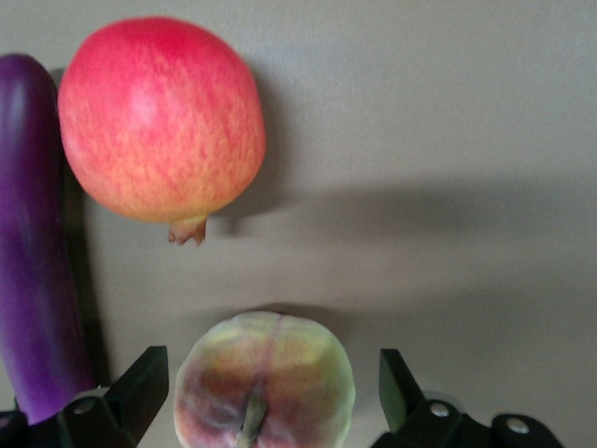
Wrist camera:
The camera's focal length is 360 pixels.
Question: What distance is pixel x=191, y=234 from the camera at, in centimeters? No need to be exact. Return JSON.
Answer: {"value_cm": 15}

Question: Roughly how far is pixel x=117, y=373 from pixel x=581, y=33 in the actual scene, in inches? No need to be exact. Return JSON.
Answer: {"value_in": 12}

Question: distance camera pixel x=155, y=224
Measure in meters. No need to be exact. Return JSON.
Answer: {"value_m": 0.19}

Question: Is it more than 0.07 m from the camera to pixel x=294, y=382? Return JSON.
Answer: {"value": true}

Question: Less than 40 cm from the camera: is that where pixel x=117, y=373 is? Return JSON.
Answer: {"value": true}

